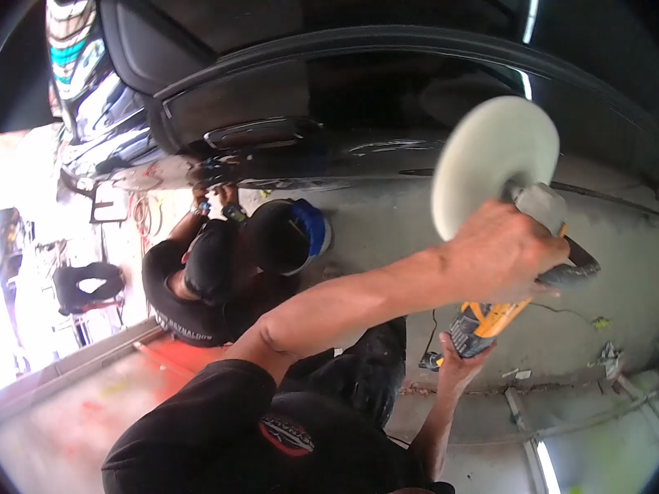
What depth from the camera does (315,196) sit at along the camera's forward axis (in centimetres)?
126.5

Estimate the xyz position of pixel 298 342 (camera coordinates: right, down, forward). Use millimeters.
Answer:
(-33, 100, 253)

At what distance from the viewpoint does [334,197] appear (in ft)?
4.149

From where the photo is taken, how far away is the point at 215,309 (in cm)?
69.5

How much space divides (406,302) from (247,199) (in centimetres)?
129.9

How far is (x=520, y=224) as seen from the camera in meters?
0.153

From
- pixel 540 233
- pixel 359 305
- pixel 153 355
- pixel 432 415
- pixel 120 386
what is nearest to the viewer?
pixel 540 233

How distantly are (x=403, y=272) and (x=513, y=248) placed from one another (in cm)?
10.1

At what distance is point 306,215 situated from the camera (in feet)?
3.092

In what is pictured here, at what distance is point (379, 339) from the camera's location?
778 millimetres

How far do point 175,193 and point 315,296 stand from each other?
196.1 centimetres

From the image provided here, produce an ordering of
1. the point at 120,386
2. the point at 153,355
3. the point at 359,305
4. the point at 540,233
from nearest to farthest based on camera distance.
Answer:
the point at 540,233 < the point at 359,305 < the point at 120,386 < the point at 153,355

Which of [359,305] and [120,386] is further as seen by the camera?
[120,386]

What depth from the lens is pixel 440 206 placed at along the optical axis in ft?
0.959

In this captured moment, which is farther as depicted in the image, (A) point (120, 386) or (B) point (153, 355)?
(B) point (153, 355)

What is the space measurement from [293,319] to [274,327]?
26 mm

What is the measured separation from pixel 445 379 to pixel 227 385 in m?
0.347

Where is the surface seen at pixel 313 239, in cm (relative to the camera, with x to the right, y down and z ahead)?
(-6.0, -3.0, 97.0)

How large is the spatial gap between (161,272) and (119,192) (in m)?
2.150

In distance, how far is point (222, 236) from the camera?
0.690m

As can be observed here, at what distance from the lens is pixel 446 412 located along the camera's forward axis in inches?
13.46

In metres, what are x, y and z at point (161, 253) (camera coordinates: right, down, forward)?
(-0.548, 0.015, 0.700)
